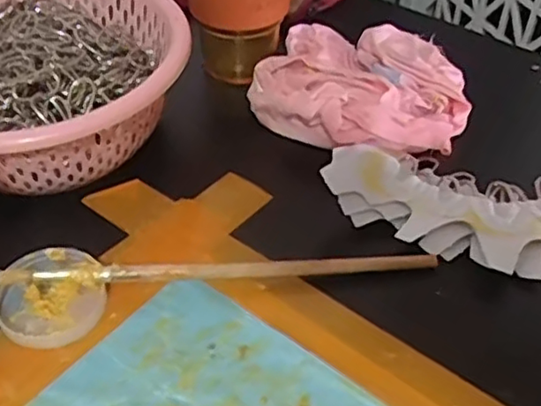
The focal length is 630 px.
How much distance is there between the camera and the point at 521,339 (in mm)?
383

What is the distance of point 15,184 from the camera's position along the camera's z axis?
0.419 meters

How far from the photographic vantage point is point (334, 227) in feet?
1.412

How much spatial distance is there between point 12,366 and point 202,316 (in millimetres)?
113

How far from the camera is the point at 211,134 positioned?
556mm

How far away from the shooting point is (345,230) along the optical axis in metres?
0.426

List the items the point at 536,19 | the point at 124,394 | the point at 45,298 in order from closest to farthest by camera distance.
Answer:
the point at 124,394
the point at 45,298
the point at 536,19

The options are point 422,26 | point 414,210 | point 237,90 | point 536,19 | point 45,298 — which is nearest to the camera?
point 45,298

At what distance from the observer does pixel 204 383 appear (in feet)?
1.156

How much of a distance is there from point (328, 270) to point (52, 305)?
0.171m

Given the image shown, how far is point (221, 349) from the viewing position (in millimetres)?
366

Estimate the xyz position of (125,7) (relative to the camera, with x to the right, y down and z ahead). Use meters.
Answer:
(-0.119, -0.161, 0.516)

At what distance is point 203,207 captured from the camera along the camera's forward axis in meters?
0.449

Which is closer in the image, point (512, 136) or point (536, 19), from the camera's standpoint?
point (512, 136)

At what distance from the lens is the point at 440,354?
37.0cm

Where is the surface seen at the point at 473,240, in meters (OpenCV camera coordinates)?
(0.131, 0.024, 0.418)

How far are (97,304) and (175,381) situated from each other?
0.072 metres

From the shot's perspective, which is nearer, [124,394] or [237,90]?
[124,394]

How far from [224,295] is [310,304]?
2.09 inches

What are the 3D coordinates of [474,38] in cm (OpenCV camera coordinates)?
(18.6, -15.1, 59.1)

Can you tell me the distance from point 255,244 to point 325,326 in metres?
0.077

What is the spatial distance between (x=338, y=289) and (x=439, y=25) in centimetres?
32.8
